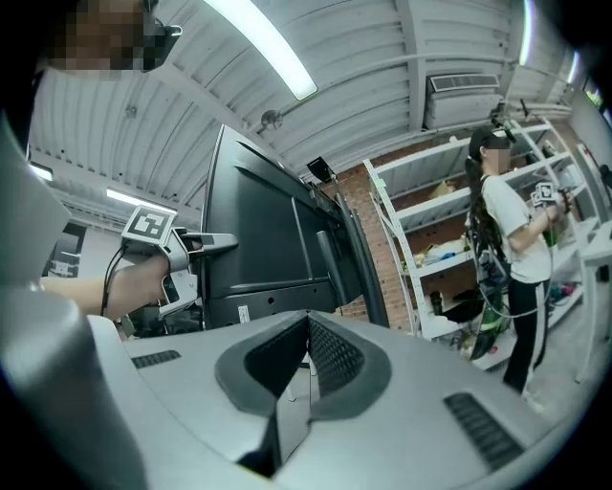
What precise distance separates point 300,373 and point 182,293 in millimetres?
2098

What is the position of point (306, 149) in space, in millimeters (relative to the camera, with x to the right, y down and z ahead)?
(-6, -1335, 1882)

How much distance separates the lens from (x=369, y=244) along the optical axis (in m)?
1.591

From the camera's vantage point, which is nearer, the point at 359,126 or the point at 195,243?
the point at 195,243

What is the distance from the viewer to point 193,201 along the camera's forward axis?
2.320 m

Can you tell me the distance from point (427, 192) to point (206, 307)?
204.4 centimetres

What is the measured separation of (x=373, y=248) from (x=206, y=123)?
94.25 inches

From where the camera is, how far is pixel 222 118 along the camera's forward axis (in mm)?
1051

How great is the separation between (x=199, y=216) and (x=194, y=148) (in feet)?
5.241

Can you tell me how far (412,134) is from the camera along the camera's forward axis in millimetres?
1366

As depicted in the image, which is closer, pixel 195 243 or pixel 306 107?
pixel 195 243

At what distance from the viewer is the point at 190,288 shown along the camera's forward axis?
16.8cm

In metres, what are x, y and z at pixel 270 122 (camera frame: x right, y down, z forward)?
(-0.329, -1.079, 1.058)

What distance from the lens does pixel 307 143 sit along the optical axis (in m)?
1.775

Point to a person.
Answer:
[507, 239]

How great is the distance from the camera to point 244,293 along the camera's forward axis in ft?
0.803

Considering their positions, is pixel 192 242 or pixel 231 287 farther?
pixel 231 287

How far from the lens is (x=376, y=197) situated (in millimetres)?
1517
